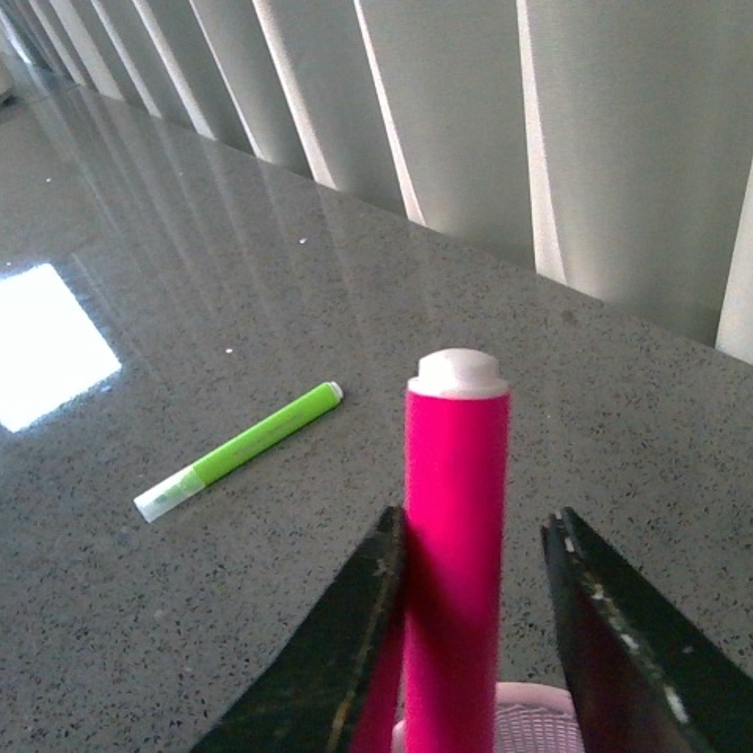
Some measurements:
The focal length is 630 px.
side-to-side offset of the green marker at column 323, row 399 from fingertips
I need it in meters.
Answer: 0.065 meters to the left.
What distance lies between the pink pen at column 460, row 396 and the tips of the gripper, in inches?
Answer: 1.1 inches.
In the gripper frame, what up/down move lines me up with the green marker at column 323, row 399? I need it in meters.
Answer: 0.135 meters down.
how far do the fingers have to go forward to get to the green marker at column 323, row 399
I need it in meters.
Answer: 0.259 meters.
